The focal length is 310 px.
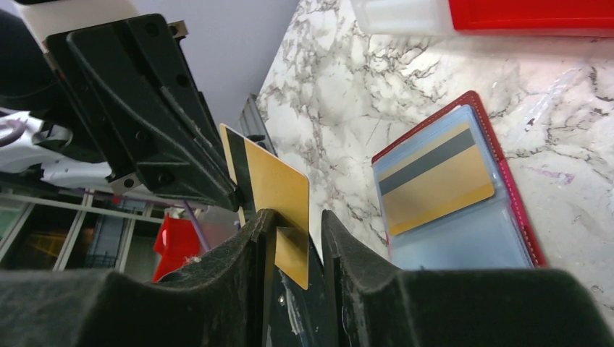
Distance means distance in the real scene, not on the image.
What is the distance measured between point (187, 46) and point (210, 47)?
44 mm

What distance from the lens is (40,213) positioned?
2497 mm

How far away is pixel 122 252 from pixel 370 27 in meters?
2.834

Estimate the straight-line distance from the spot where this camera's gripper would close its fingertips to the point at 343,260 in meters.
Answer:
0.068

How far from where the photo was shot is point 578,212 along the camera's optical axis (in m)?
0.153

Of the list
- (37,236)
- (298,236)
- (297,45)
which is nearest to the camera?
(298,236)

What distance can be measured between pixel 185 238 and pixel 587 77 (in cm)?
80.9

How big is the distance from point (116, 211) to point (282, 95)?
2586mm

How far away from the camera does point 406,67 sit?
0.938 feet

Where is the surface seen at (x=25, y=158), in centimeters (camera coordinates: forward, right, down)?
(36.6, -33.4, -2.0)

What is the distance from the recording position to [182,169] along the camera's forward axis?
184 millimetres

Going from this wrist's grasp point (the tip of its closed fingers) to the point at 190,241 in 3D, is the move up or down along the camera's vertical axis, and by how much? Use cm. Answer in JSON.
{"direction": "down", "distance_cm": 14.9}

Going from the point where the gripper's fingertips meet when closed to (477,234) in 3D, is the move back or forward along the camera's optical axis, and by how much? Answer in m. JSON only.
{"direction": "forward", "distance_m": 0.036}

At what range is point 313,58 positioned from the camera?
46.6 centimetres

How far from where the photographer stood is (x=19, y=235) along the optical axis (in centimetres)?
238.3

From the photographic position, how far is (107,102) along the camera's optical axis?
0.173m

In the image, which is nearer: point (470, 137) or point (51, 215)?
point (470, 137)

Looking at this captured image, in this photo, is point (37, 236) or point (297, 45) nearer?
point (297, 45)

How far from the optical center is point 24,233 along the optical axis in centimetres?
239.7

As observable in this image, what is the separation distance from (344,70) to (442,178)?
0.216 m

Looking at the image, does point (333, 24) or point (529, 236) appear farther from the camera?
point (333, 24)

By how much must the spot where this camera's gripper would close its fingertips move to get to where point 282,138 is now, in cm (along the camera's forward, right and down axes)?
(34.6, -3.6, -7.7)

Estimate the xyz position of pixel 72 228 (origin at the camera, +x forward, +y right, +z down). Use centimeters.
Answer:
(249.8, -189.8, 42.4)

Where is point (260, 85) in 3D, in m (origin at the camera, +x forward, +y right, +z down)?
(0.700, -0.108, -0.200)

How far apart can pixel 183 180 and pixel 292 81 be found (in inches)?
14.27

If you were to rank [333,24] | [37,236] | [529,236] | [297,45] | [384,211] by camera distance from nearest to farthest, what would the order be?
[529,236] < [384,211] < [333,24] < [297,45] < [37,236]

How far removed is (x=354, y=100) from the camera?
1.137ft
